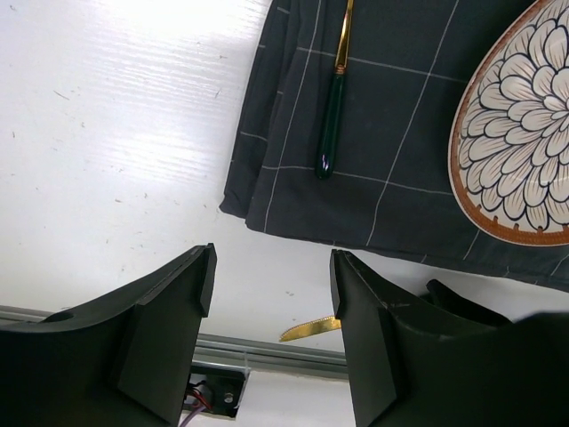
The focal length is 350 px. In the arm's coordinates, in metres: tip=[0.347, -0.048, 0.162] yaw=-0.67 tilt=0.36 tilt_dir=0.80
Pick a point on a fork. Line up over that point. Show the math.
Fork: pixel (332, 116)
Where the gripper would land: (270, 150)
Offset right in the picture: about 0.046 m
Offset up in the picture: about 0.025 m
Picture right, in the arm's axes = (cos(yaw), sin(yaw)) = (cos(-0.67), sin(-0.67)) = (0.784, -0.621)
Picture up, in the arm's axes = (-sin(yaw), cos(yaw)) = (0.621, 0.784)
Move = offset right * picture right + offset up * picture up = 0.046 * (0.784, -0.621) + 0.025 * (0.621, 0.784) = (0.052, -0.009) m
New position = tip + move = (0.347, -0.048) + (0.052, -0.009) = (0.399, -0.057) m
Length of the move = sqrt(0.052^2 + (-0.009)^2) = 0.053 m
Already lined up (within 0.02 m)? 0.053 >= 0.02, so no
